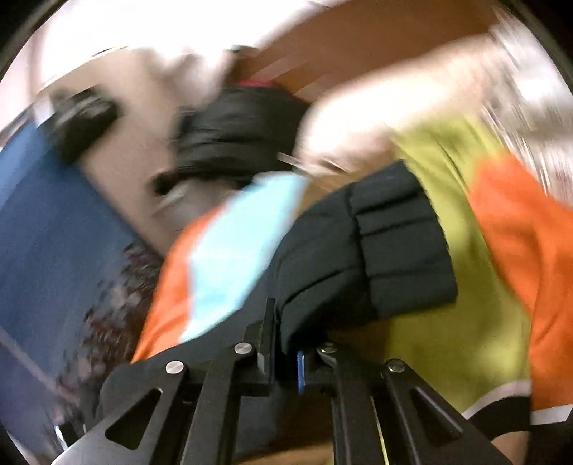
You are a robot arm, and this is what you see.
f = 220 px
sensor-to-spot at pixel column 399, row 268 distance: 8.0 cm
distant one of the spot at pixel column 115, row 225, the ribbed cuff at column 404, row 246: the spot at pixel column 115, row 225
farther from viewpoint the spot at pixel column 437, row 295 vs the spot at pixel column 260, row 243: the spot at pixel column 260, row 243
